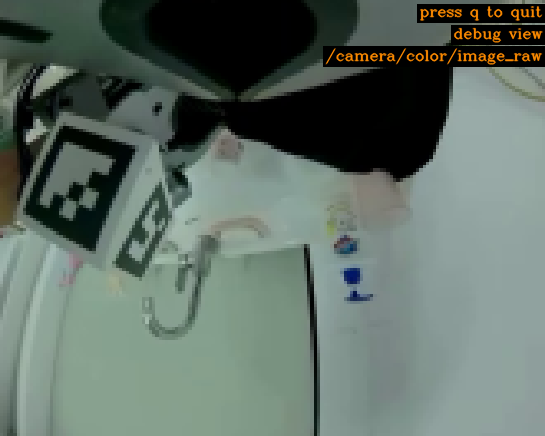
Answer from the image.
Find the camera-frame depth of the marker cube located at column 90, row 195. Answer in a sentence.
It's 70 mm away.
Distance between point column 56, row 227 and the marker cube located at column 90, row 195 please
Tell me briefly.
Approximately 24 mm.
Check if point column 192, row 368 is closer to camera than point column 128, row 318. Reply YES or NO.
YES
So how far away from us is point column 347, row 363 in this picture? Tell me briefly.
About 361 mm.
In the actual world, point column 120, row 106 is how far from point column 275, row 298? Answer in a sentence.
I'd say 607 mm.
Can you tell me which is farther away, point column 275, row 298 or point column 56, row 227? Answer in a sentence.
Point column 275, row 298 is the more distant one.
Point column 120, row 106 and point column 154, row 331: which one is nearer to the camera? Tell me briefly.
Point column 120, row 106, by the look of it.
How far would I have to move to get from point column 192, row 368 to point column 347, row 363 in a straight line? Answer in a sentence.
I'd say 501 mm.
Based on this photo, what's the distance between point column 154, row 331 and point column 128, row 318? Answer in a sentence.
That's roughly 602 mm.
